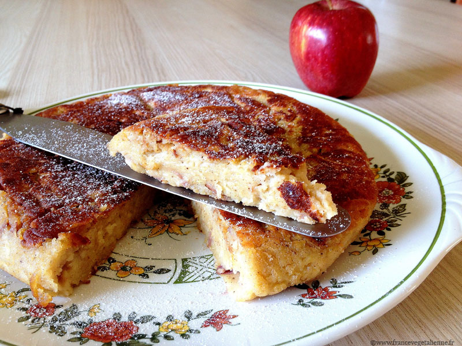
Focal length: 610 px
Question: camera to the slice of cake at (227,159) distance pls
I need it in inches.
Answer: 11

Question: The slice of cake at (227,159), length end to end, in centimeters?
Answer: 10

